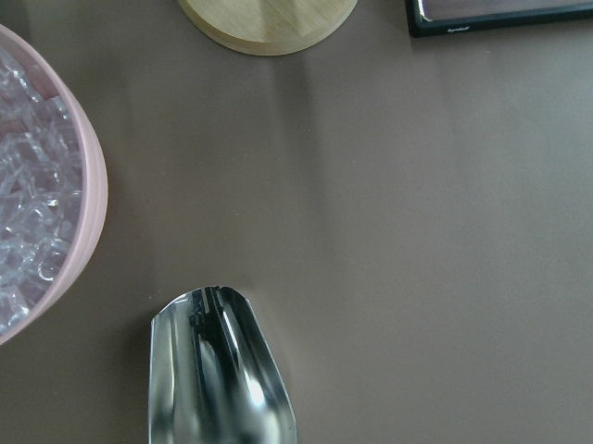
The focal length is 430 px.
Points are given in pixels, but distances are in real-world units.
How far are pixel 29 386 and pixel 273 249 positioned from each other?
0.210 metres

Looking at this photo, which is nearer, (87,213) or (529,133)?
(87,213)

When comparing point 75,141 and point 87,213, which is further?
point 75,141

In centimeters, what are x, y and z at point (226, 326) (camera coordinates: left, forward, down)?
(5.1, 30.5, 7.6)

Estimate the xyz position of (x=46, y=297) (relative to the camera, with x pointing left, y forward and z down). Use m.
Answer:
(0.133, 0.228, 0.041)

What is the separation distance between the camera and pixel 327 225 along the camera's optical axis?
0.325 meters

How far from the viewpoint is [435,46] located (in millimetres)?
330

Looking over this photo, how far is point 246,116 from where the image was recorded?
32.7 centimetres

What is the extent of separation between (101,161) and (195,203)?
0.262 feet

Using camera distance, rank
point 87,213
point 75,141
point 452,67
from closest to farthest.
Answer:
point 87,213 < point 75,141 < point 452,67

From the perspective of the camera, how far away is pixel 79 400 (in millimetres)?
320

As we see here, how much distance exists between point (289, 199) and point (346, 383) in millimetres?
145

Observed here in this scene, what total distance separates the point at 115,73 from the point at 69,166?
0.320ft

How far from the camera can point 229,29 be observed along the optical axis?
0.318 meters

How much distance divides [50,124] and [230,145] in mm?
119

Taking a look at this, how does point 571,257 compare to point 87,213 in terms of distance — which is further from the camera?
point 571,257

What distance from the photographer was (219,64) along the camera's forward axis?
0.329 metres

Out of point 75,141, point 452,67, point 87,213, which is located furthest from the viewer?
point 452,67

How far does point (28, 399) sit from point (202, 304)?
152mm

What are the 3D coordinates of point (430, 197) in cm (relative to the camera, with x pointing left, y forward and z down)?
(-10.1, 32.6, -1.8)

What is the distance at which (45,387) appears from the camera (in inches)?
12.61

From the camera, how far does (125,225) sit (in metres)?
0.324

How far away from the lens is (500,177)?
1.072 feet
